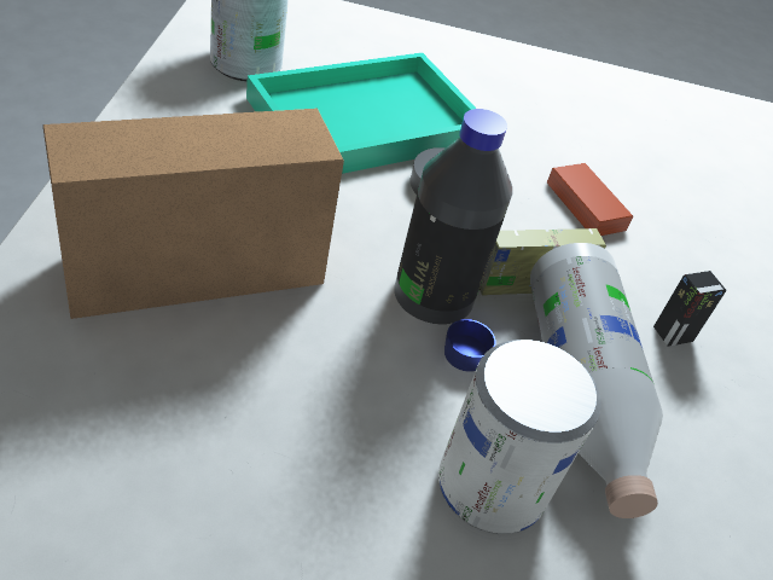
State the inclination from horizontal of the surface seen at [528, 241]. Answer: approximately 2 deg
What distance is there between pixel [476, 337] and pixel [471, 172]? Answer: approximately 14.0 centimetres
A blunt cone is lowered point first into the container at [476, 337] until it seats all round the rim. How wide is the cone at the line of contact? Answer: approximately 3.5 centimetres
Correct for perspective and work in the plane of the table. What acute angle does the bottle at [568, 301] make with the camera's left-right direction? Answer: approximately 88 deg
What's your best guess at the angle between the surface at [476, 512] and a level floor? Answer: approximately 90 deg
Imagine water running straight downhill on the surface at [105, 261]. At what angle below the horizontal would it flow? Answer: approximately 90 deg
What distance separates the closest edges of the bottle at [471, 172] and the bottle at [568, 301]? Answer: approximately 3.9 centimetres
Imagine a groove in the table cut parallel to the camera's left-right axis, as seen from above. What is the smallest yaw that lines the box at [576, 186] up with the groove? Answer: approximately 66 deg
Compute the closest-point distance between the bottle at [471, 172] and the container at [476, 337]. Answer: approximately 1.3 centimetres
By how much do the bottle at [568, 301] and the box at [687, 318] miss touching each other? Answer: approximately 4.4 centimetres
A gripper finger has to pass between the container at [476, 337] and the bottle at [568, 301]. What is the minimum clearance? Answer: approximately 3.5 centimetres
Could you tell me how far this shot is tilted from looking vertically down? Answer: approximately 46 deg
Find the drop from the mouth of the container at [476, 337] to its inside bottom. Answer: approximately 1.5 centimetres
